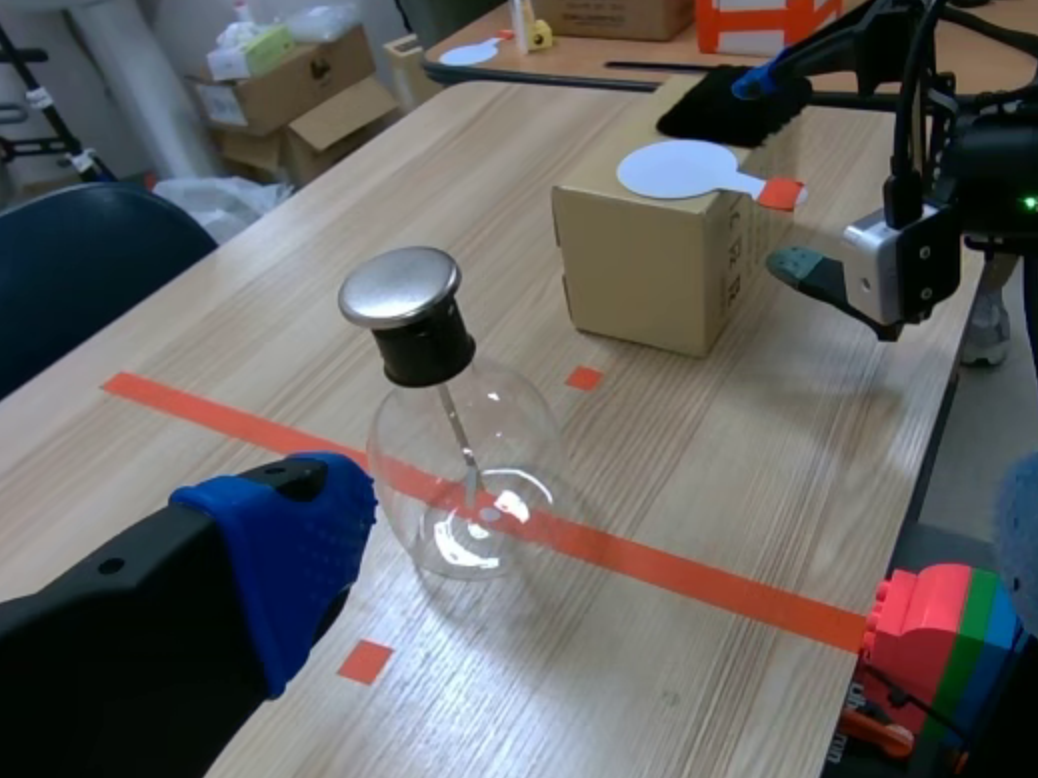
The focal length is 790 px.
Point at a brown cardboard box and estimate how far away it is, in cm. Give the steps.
Position in the image: (253, 107)
Edge pixels: (206, 115), (371, 60)
Size in the image = √((371 - 206)² + (115 - 60)²) = 174 px
True size ≈ 48.4 cm
Distance = focal length × true size / size in the image = 790 × 48.4 / 174 = 219.7 cm
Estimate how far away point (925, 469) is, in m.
0.433
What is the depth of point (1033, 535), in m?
0.099
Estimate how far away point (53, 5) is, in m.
1.853
